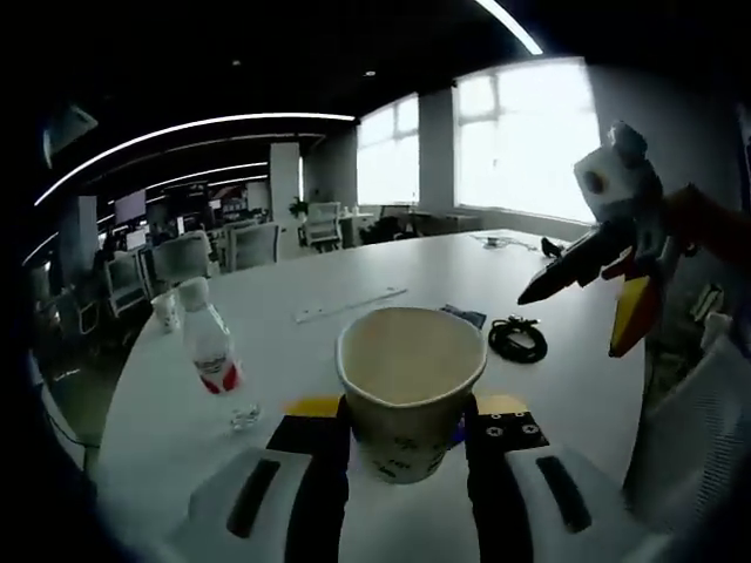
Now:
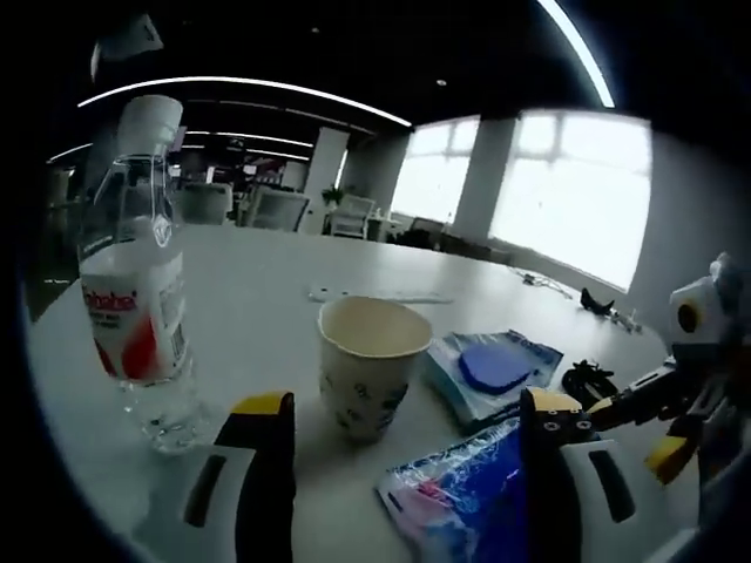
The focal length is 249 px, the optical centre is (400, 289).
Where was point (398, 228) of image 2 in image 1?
[368, 220]
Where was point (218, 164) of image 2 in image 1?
[186, 213]
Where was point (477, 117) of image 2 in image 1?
[415, 95]
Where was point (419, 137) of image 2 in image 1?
[366, 128]
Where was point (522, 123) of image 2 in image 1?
[459, 90]
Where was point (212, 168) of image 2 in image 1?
[181, 218]
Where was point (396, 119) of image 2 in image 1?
[339, 117]
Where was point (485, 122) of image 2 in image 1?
[423, 98]
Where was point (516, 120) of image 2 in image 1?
[453, 88]
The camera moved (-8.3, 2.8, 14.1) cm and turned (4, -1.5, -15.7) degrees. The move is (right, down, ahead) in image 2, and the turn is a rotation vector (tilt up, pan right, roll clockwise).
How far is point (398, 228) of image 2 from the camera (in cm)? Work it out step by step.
Same point in image 1: (368, 220)
Lens distortion: small
With the camera's turn undone = (368, 220) rotated by (-4, 1.5, 15.7) degrees = (392, 233)
Disparity in x = 392 − 398 = -6 px, too small to triangulate
Depth by eye ≈ 329.3 cm
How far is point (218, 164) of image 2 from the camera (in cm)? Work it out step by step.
Same point in image 1: (186, 213)
Lens distortion: too large to triangulate
Depth by eye ≈ 208.7 cm
